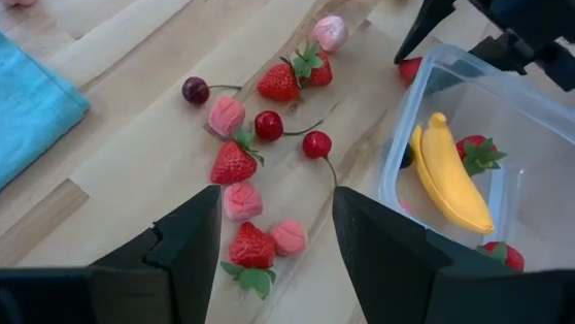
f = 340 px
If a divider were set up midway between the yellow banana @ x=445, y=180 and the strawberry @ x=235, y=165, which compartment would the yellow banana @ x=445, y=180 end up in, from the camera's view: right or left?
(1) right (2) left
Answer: (1)
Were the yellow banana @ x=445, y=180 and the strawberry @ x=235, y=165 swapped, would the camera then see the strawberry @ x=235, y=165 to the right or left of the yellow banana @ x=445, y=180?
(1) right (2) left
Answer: (1)
